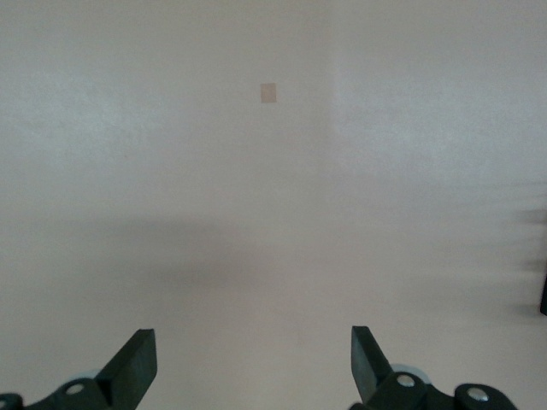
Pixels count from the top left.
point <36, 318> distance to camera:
0.58 metres
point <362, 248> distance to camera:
0.53 metres
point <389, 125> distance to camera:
0.51 metres
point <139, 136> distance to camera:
0.53 metres
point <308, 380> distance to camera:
0.57 metres
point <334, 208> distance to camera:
0.53 metres
